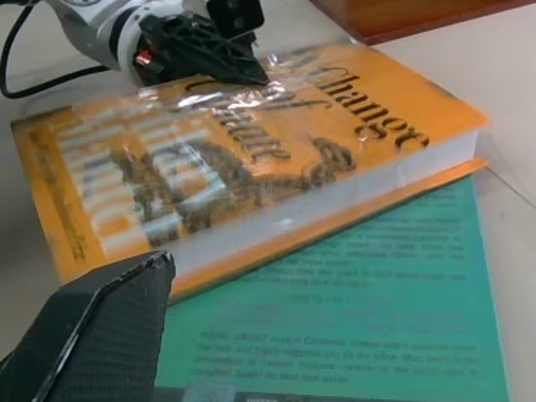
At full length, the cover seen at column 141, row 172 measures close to 22.4 cm.
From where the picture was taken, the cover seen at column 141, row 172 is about 27.8 cm away.
